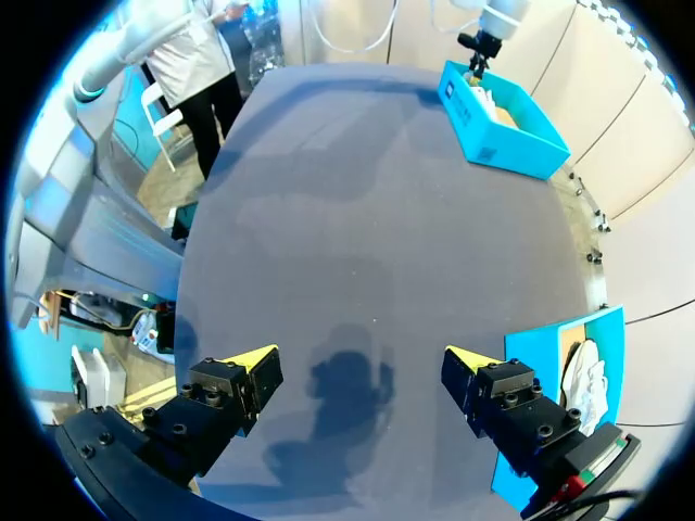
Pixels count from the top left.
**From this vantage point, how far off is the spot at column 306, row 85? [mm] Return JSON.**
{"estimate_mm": 575}

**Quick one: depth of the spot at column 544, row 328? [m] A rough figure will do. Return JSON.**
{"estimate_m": 0.36}

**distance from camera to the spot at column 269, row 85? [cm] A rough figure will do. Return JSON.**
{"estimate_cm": 58}

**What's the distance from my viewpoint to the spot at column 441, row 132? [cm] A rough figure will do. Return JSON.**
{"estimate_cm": 51}

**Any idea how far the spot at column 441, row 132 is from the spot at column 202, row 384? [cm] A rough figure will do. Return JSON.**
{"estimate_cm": 66}

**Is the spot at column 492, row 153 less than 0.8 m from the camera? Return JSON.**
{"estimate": true}

